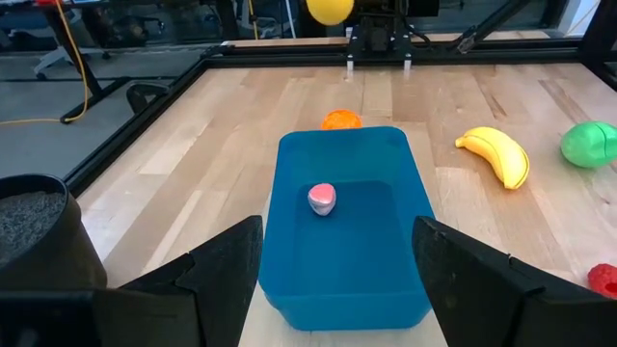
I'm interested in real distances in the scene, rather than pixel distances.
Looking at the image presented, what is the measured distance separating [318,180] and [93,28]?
4256 millimetres

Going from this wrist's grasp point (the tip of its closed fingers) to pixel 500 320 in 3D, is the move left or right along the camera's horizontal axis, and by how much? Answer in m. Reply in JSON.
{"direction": "right", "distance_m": 0.029}

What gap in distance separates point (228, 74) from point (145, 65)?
3224 mm

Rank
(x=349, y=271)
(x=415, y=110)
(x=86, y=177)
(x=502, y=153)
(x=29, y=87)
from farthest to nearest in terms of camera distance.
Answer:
(x=29, y=87)
(x=415, y=110)
(x=86, y=177)
(x=502, y=153)
(x=349, y=271)

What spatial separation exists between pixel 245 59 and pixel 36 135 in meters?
2.543

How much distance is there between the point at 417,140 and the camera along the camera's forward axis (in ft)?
1.364

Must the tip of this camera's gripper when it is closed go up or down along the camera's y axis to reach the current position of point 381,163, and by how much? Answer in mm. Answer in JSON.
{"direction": "up", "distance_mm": 34}

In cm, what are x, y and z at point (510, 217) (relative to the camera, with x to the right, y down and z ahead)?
(19.5, 3.9, 30.4)

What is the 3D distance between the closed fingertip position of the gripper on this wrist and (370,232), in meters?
0.202

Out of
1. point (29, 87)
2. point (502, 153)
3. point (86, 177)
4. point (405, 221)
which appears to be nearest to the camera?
point (405, 221)

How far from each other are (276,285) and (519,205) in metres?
0.258

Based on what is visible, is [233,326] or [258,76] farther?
[258,76]

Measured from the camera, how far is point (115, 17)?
3.398 m

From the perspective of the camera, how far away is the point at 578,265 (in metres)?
0.260

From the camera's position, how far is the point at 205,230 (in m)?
0.324

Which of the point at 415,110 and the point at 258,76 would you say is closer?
the point at 415,110

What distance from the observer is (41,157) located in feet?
6.821

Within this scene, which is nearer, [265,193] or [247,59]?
[265,193]

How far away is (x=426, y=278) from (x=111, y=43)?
4.427 meters

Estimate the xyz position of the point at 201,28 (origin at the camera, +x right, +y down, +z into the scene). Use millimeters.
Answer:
(-1204, -1637, 3411)

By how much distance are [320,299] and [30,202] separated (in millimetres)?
250

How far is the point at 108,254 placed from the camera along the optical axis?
31.0 cm

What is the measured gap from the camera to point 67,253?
0.227m

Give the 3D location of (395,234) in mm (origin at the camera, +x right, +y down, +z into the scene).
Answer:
(81, 55, 298)

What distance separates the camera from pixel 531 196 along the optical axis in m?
0.323

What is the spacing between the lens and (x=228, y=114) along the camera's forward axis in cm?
51.4

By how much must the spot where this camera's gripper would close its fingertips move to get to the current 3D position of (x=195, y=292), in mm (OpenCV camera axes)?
(-32, 2, -52)
